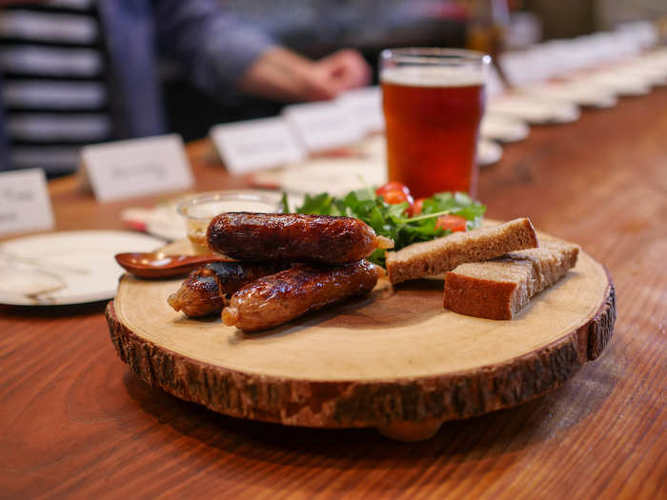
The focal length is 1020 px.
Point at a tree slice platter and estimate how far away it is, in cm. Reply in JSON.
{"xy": [366, 352], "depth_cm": 56.1}
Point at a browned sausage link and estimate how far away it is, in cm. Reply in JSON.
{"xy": [292, 237], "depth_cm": 60.3}
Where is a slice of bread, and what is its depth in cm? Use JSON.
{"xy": [459, 250], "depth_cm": 64.6}
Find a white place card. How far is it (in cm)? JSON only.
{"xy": [136, 167], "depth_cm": 101.7}
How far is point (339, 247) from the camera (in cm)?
60.0
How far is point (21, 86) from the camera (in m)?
1.363
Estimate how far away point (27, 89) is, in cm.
136.8
